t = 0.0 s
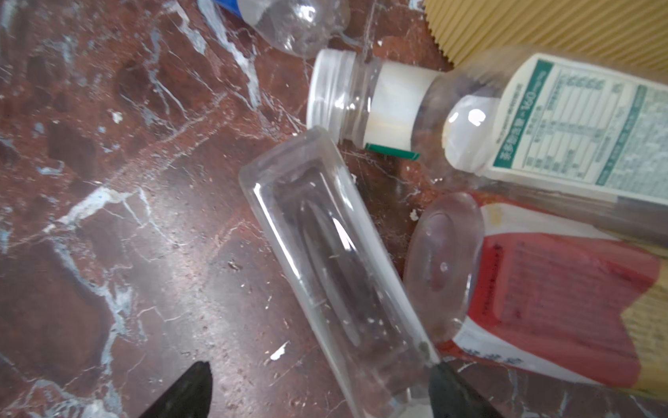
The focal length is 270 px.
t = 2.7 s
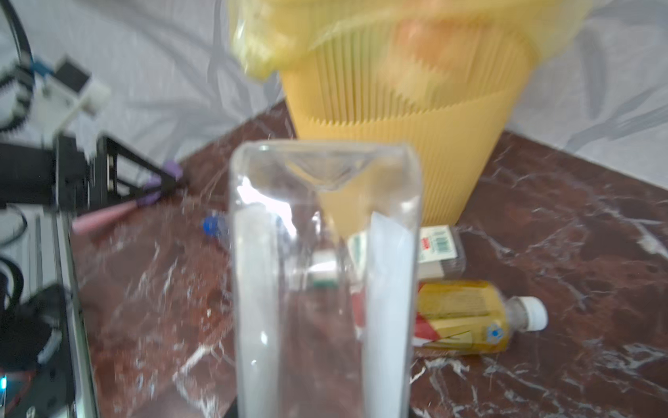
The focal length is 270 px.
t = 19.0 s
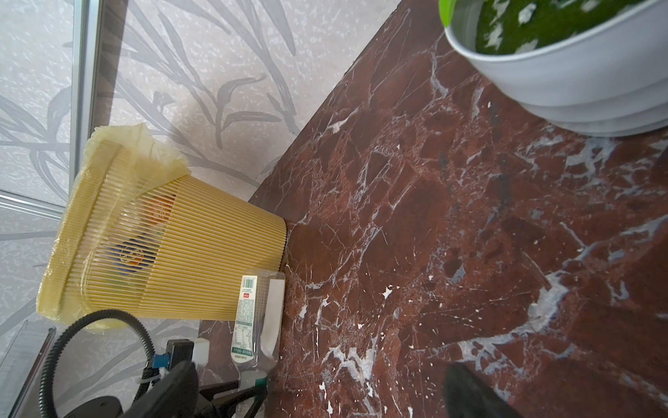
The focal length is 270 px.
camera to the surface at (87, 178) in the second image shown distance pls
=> 23.6 cm
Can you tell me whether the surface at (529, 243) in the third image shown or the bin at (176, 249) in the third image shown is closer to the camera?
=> the surface at (529, 243) in the third image shown
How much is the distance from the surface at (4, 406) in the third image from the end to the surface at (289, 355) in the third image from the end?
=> 17.3 cm
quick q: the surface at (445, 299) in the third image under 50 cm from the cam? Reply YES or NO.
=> YES
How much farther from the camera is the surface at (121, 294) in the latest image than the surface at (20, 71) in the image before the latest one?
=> 9.6 cm
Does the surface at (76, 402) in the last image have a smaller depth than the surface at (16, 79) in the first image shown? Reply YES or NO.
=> NO
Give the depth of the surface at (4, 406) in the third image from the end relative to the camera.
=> 14.2 cm
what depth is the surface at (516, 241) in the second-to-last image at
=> 36.4 cm
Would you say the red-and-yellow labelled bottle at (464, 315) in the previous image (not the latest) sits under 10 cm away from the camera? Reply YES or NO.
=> NO
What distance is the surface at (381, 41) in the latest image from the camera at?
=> 44.6 cm
